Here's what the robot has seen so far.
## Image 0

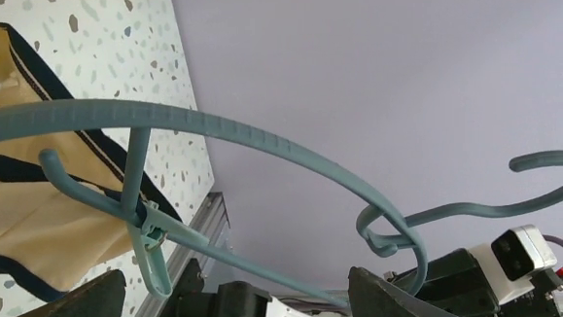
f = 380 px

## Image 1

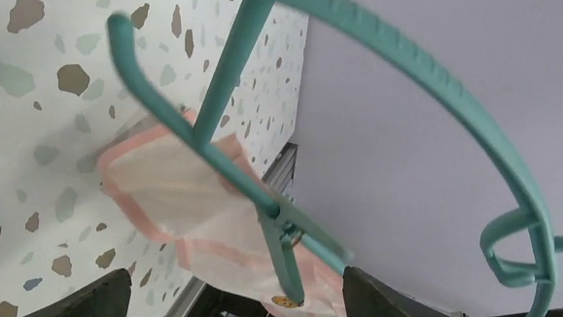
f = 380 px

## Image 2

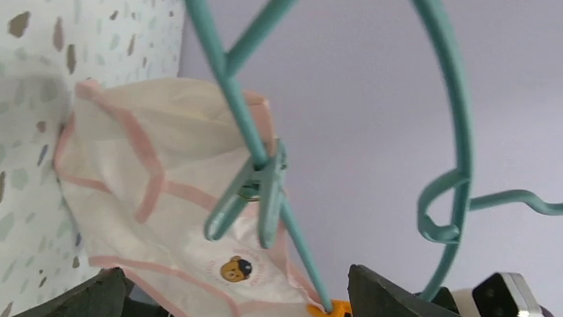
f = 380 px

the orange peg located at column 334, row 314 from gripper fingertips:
6.8 inches.
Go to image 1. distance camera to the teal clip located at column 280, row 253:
6.2 inches.
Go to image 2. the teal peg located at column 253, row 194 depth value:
6.6 inches.
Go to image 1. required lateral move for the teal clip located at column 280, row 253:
Right.
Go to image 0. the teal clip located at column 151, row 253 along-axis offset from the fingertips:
0.8 inches.
